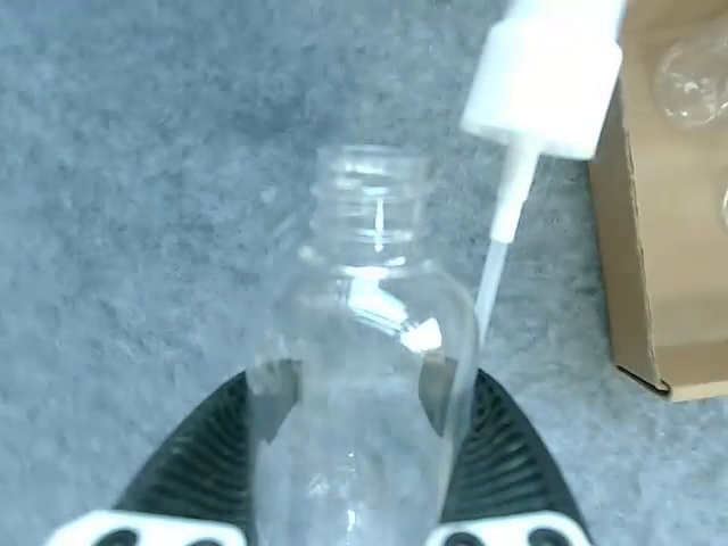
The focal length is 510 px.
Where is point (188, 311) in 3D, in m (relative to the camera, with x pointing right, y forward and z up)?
(-0.084, 0.229, -0.017)

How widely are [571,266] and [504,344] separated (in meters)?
0.046

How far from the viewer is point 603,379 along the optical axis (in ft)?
0.762

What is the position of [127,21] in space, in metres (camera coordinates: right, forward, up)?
(-0.106, 0.220, 0.108)

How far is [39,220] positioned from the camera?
0.224 meters

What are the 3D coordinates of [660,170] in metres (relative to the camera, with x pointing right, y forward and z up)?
(0.125, 0.228, 0.046)

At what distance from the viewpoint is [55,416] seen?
0.756ft

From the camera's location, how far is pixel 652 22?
20.7 centimetres

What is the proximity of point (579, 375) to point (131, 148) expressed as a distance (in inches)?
8.74

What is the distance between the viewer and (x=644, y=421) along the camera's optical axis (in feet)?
0.765

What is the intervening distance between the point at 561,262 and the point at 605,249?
1.9cm

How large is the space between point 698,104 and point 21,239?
0.987ft

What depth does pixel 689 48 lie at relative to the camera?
0.723 ft

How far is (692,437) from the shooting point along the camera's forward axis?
0.233 m

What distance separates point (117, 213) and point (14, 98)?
0.215ft

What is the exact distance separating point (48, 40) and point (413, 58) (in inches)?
6.18

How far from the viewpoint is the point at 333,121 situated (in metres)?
0.225

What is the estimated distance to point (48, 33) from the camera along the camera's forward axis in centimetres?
21.9
